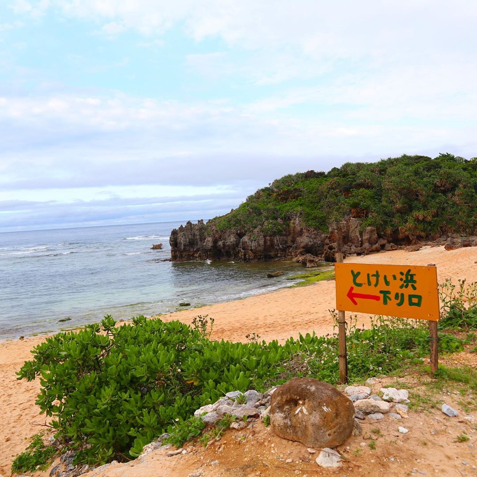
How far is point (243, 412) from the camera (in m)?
3.96
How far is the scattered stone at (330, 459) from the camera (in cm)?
314.8
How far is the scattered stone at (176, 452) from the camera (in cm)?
366.6
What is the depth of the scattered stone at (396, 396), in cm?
409.0
